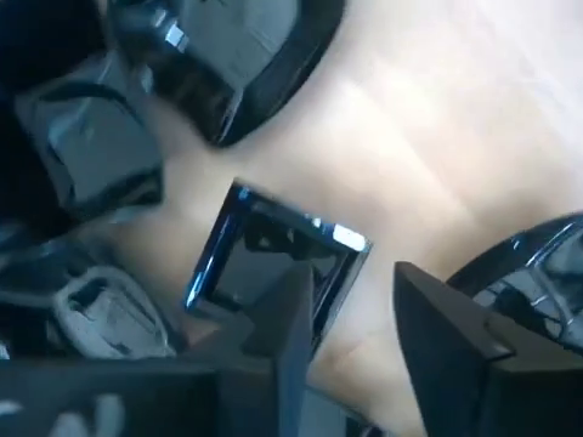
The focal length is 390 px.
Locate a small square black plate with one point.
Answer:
(278, 262)

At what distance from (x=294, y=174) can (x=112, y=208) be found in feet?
0.251

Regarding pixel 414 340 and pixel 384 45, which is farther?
pixel 384 45

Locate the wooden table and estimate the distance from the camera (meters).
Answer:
(503, 134), 0.158 meters

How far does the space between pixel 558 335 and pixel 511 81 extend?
0.329ft

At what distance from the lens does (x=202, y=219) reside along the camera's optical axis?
0.185 meters

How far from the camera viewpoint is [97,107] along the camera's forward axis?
174mm

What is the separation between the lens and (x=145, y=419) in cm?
3.6

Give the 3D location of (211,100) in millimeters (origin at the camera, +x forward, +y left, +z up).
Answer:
(150, 30, 45)

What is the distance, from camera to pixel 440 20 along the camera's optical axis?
0.156m

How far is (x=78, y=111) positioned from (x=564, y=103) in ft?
0.673

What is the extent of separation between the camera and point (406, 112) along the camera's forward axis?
164mm

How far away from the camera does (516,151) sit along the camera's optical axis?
0.158 m

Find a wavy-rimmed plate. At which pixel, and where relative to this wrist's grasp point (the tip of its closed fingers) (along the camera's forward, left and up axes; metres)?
(558, 291), offset (0.021, -0.074, -0.008)

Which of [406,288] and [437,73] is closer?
[406,288]

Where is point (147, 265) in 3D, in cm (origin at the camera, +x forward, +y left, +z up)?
(18.9, 6.7, -2.2)

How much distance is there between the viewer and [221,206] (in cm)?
18.4

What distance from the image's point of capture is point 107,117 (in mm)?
173

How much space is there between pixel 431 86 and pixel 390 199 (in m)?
0.050

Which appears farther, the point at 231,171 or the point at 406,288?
the point at 231,171
